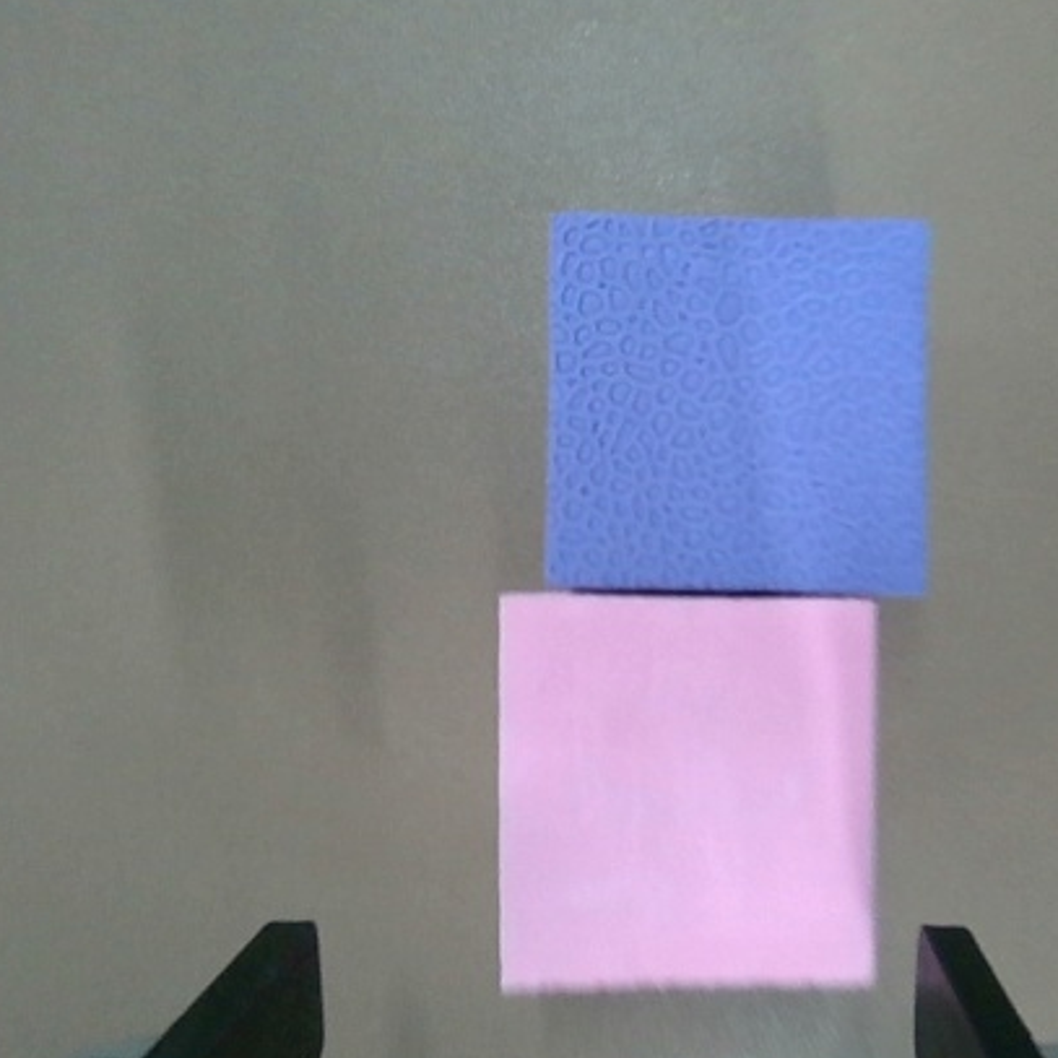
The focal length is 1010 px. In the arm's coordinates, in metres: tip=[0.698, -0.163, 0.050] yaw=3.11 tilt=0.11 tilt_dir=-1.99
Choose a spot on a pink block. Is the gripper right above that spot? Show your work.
Pink block: at (687, 739)
Spot straight below the gripper: (618, 982)
Error right in the image ≈ 0.012 m
Error up in the image ≈ 0.040 m
Image right, in the arm's axes = (cos(yaw), sin(yaw)) = (cos(3.11), sin(3.11)) = (-1.000, 0.032)
Image up, in the arm's axes = (-sin(yaw), cos(yaw)) = (-0.032, -1.000)
Move = error right × image right + error up × image up = 0.012 × (-1.000, 0.032) + 0.040 × (-0.032, -1.000) = (-0.013, -0.040) m
New position = tip + move = (0.698, -0.163) + (-0.013, -0.040) = (0.685, -0.203) m
Length of the move = √((-0.013)² + (-0.040)²) = 0.042 m
Lined up (within 0.02 m)? 0.042 ≥ 0.02, so no
